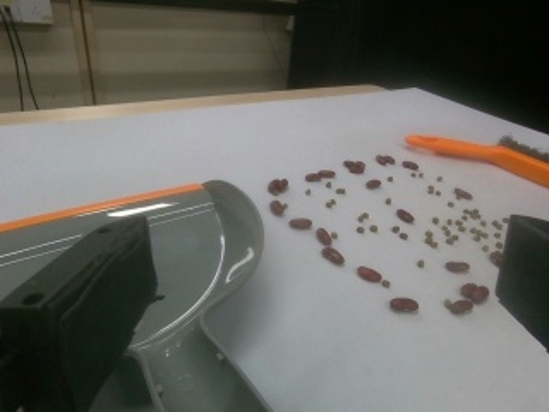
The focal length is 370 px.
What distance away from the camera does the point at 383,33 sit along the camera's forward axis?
1266 millimetres

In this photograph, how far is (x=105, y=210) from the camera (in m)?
0.254

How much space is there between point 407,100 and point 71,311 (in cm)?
64.3

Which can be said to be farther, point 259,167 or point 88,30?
point 88,30

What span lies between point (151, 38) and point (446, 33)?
1029 millimetres

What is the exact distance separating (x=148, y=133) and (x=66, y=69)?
1147 mm

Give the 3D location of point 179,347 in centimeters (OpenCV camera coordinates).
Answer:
(-4.3, 6.5, 17.1)

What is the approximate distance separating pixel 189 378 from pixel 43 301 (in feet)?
0.374

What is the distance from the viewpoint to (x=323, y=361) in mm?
177

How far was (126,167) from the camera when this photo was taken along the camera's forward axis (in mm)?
315

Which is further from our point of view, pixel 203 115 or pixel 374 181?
pixel 203 115

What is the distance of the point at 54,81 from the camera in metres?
1.277

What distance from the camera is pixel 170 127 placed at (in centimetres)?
39.8

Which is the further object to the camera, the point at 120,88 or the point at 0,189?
the point at 120,88

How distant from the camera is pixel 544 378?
181 millimetres

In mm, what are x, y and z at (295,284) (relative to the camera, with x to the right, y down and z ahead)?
(13, 46, 220)

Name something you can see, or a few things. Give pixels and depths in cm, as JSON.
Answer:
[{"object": "brush", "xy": [524, 162], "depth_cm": 39.0}, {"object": "dustpan", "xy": [184, 253], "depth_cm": 23.1}]

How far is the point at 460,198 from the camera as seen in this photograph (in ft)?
1.102
